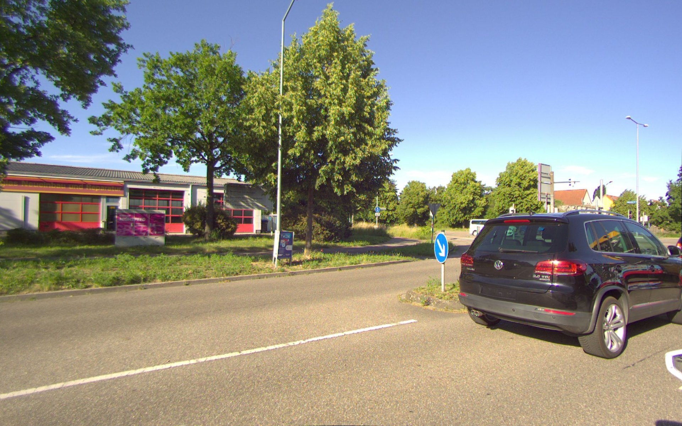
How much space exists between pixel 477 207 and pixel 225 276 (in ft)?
213

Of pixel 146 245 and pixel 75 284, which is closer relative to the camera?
pixel 75 284

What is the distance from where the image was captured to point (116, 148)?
54.5 ft

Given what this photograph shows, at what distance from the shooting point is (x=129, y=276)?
876cm

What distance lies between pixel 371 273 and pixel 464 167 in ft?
215

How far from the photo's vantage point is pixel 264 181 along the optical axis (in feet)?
46.9

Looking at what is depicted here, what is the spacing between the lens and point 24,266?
29.6ft

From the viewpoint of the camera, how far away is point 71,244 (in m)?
15.3

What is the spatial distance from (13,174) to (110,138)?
41.8ft

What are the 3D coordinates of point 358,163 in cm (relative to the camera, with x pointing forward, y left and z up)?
(1463, -62, 209)

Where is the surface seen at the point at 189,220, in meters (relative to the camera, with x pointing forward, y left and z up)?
(19.45, 8.56, -0.26)

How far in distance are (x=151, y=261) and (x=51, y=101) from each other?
4862mm

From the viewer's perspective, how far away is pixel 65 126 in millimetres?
10173

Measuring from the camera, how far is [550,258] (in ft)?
12.9

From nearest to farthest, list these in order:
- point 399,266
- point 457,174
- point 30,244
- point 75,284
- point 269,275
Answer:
point 75,284 < point 269,275 < point 399,266 < point 30,244 < point 457,174

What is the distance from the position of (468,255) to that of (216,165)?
1762cm

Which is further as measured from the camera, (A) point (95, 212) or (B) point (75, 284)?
(A) point (95, 212)

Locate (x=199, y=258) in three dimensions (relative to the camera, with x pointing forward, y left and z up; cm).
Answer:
(1135, 469, -133)

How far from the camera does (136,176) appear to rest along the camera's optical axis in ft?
88.9

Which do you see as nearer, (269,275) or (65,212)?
(269,275)

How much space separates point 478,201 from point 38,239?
65.2 m

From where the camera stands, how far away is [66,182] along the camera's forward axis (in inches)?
979

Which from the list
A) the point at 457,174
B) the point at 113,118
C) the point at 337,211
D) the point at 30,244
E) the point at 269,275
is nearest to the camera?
the point at 269,275
